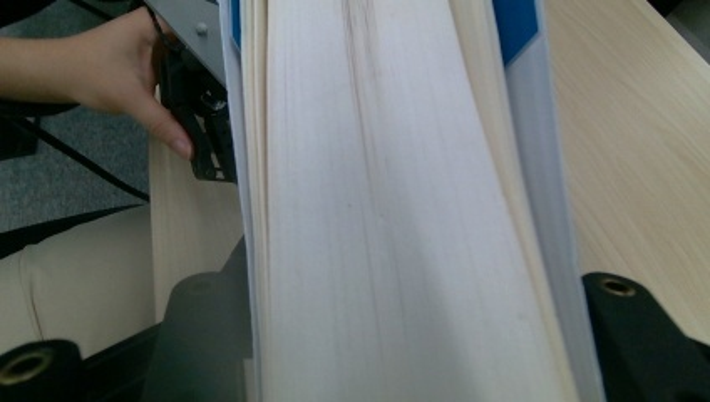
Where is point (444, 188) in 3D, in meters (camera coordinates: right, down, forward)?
(0.017, -0.002, 0.068)

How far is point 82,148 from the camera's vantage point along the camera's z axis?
1144 millimetres

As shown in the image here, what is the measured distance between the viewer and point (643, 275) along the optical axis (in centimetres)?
29.3

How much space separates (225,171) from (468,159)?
227mm

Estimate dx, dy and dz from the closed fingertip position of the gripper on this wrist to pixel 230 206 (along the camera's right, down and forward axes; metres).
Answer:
(-0.116, -0.001, 0.200)

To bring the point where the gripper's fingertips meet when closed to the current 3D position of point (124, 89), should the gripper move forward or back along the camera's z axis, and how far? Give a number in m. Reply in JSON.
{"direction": "forward", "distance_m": 0.128}

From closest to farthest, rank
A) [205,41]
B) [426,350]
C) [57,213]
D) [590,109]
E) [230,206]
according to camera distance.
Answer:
[426,350], [205,41], [230,206], [590,109], [57,213]

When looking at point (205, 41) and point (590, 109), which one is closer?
point (205, 41)

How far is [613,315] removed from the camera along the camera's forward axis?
0.216 ft

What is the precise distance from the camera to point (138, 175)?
1.106 meters

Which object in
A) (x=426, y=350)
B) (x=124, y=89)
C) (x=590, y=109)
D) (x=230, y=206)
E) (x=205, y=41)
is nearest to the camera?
(x=426, y=350)

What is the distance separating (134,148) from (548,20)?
1171mm

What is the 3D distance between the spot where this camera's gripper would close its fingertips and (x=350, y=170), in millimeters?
46

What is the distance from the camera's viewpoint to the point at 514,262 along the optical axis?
0.064 m

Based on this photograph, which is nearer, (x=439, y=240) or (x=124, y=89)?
(x=439, y=240)

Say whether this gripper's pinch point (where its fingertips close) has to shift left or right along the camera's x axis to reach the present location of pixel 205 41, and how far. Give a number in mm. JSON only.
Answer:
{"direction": "left", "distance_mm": 93}

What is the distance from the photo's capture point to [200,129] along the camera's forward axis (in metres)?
0.247

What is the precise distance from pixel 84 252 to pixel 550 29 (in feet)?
1.831

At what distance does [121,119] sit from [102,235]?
1.015m

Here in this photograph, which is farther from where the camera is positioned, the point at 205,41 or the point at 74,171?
the point at 74,171

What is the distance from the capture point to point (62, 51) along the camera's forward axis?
0.247 meters

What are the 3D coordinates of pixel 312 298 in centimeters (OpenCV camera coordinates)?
(-0.7, 1.7, 6.3)

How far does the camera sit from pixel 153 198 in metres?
0.314

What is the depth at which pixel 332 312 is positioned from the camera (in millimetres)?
62

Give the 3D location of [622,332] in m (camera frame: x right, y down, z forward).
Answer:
(0.046, 0.023, 0.062)

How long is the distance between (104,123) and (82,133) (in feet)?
0.233

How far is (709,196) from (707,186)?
0.036ft
